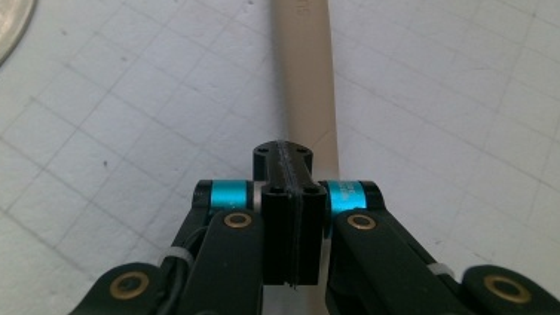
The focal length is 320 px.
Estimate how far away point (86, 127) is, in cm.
12.9
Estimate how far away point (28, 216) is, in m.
0.117
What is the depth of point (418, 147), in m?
0.129
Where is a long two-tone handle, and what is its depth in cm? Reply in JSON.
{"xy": [302, 8], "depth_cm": 14.2}
